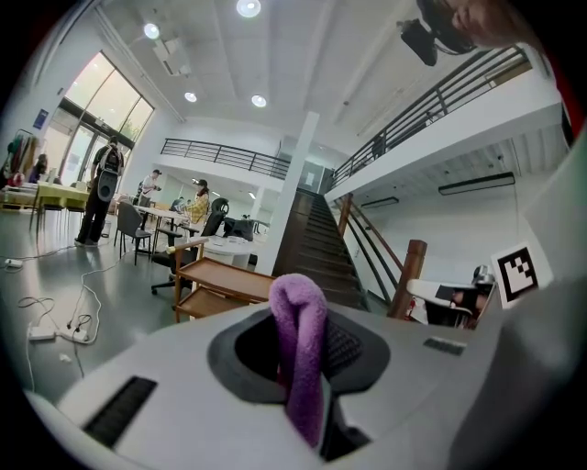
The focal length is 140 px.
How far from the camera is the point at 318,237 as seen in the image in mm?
2177

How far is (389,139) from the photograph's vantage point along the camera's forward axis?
5.972ft

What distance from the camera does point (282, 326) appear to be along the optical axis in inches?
2.99

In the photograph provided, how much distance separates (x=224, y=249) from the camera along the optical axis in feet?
2.617

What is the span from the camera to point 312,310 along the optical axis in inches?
2.87

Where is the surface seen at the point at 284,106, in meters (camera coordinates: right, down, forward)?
(-0.312, -3.949, 3.337)

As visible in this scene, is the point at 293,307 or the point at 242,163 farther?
the point at 242,163

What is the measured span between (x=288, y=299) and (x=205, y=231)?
1.119 m

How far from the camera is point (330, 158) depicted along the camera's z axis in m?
4.720

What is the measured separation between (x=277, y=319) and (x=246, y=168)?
457.8cm

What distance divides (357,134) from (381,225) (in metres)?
3.501

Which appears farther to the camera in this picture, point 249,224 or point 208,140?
point 208,140

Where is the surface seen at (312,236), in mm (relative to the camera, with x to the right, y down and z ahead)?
(270, 20, 2126)

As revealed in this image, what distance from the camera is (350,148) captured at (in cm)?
436.2

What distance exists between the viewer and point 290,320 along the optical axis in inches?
2.96

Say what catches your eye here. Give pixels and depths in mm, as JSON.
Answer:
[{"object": "cloth", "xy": [302, 344], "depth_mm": 74}]

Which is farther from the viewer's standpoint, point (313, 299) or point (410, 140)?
point (410, 140)

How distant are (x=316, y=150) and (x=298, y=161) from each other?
4650mm
